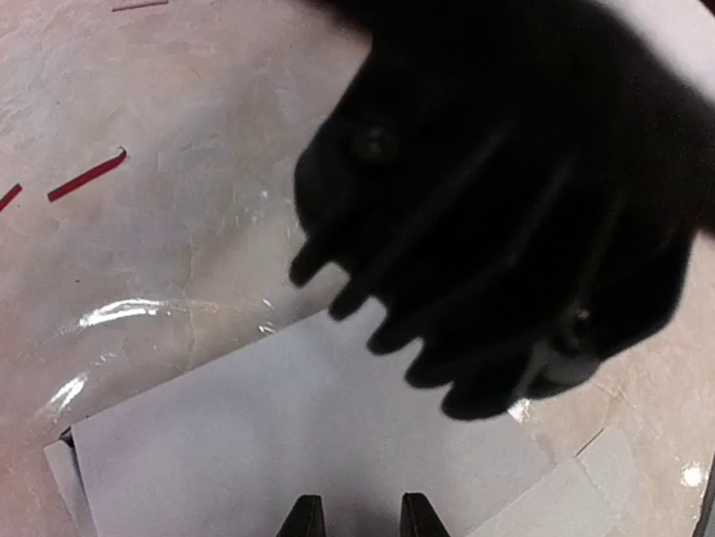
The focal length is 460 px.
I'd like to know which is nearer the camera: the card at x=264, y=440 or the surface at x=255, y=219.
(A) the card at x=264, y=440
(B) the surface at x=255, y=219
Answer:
(A)
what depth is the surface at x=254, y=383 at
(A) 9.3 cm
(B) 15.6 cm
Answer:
(B)
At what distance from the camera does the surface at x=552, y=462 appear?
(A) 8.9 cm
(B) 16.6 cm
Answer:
(B)
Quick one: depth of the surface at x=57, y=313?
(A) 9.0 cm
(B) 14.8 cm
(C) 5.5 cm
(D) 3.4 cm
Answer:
(B)
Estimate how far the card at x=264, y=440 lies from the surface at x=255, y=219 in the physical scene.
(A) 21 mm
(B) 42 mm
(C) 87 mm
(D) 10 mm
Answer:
(C)
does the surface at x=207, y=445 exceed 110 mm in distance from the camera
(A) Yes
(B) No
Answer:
(A)
